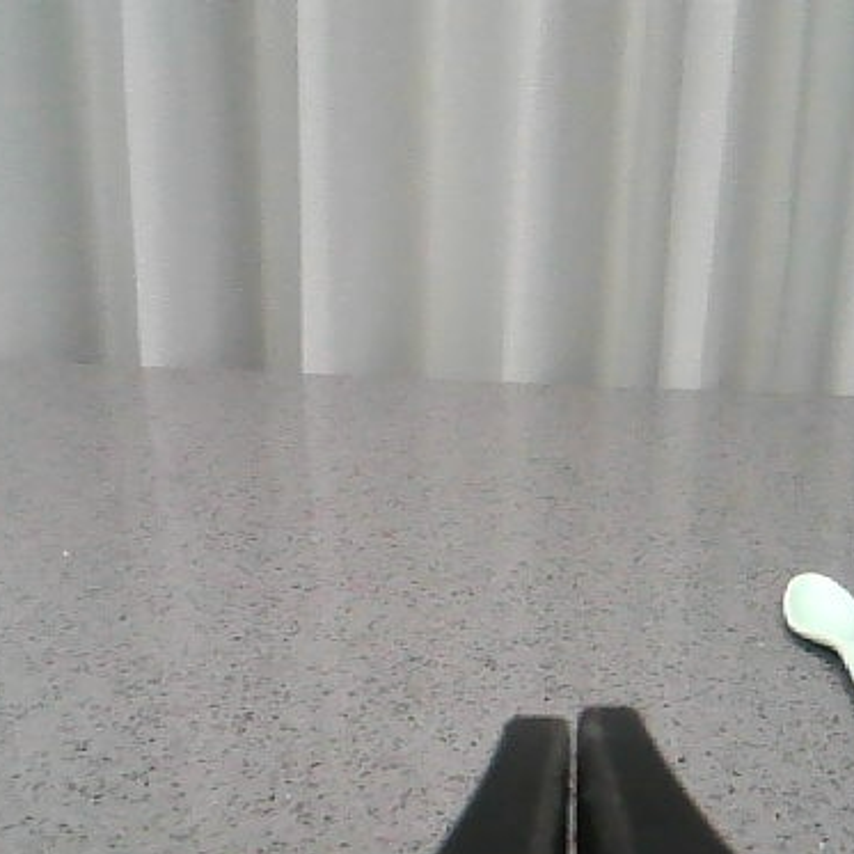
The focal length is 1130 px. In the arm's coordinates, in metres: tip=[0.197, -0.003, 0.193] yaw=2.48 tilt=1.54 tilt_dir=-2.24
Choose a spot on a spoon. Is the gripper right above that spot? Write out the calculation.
Spoon: at (823, 612)
Spot straight below the gripper: below the picture
Gap right in the picture: about 0.112 m
Gap up in the picture: about 0.285 m
Picture right, in the arm's axes = (cos(yaw), sin(yaw)) = (cos(2.48), sin(2.48)) = (-0.789, 0.614)
Picture up, in the arm's axes = (-sin(yaw), cos(yaw)) = (-0.614, -0.789)
Move = gap right * picture right + gap up * picture up = 0.112 * (-0.789, 0.614) + 0.285 * (-0.614, -0.789) = (-0.263, -0.156) m
Goal = tip + move = (0.197, -0.003) + (-0.263, -0.156) = (-0.066, -0.159) m
Length of the move = sqrt((-0.263)^2 + (-0.156)^2) = 0.306 m
Lined up (within 0.02 m)? 0.306 >= 0.02, so no
